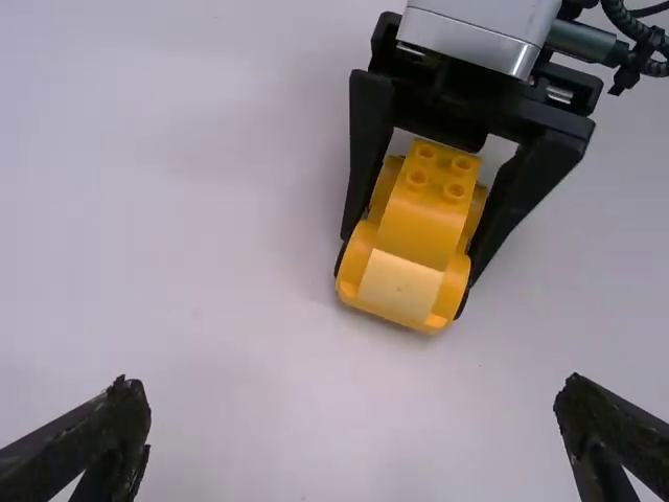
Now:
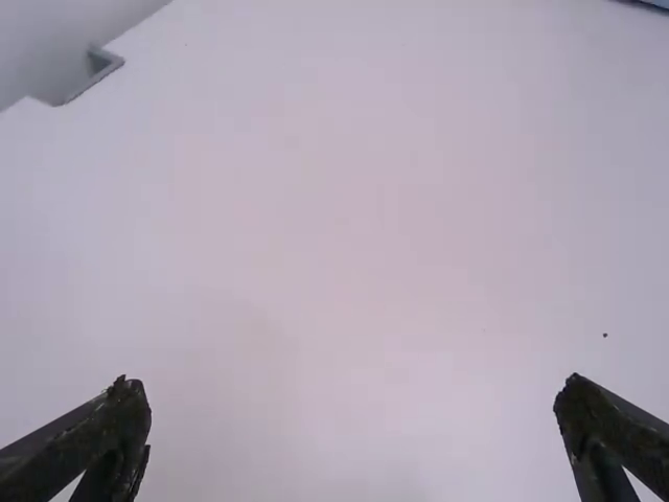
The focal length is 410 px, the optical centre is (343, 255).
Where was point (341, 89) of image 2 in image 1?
[152, 67]
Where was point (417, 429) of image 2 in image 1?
[251, 393]
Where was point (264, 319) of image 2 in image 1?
[75, 319]
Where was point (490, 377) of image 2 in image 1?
[324, 325]
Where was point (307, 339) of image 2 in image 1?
[126, 329]
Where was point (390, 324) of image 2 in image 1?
[217, 295]
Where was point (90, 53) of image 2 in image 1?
out of view
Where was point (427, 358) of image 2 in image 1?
[257, 321]
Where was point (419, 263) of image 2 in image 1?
[245, 228]
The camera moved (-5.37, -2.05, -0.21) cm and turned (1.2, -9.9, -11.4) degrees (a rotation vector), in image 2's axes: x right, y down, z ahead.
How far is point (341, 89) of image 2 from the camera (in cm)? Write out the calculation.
Same point in image 1: (152, 67)
Lens distortion: small
Without the rotation = (152, 67) rotated by (-1.2, 9.9, 11.4) degrees = (270, 62)
Parallax in x = 270 − 341 = -71 px
Pixels from centre = 270 − 343 = -73 px
Depth = (focal length × move right − pixels from centre × move ahead) ÷ parallax = (410 × (-5.37) − (-73) × (-0.21)) ÷ (-71) = (-2201.7 − 15.33) ÷ (-71) = -2217.03 ÷ (-71) = 31.2 cm
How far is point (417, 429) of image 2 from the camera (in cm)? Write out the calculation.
Same point in image 1: (251, 393)
Lens distortion: small
Without the rotation = (251, 393) rotated by (-1.2, 9.9, 11.4) degrees = (297, 385)
Parallax in x = 297 − 417 = -120 px
Pixels from centre = 297 − 343 = -46 px
Depth = (focal length × move right − pixels from centre × move ahead) ÷ parallax = (410 × (-5.37) − (-46) × (-0.21)) ÷ (-120) = (-2201.7 − 9.66) ÷ (-120) = -2211.36 ÷ (-120) = 18.4 cm
